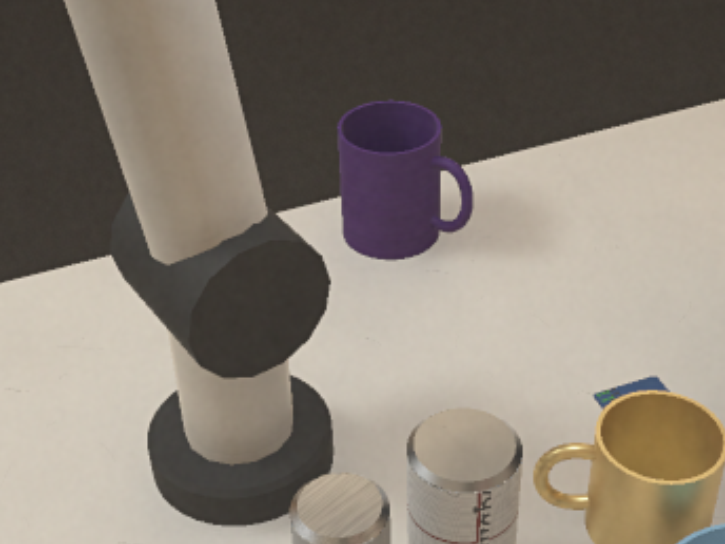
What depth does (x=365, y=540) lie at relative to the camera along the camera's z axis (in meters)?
0.635

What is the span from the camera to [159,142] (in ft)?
2.135

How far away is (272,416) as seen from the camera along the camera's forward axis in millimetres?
799

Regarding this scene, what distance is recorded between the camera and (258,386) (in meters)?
0.777

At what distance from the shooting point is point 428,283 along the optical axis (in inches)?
39.80

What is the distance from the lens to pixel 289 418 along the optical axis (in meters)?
0.823

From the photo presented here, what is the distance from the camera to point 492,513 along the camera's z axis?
690 millimetres
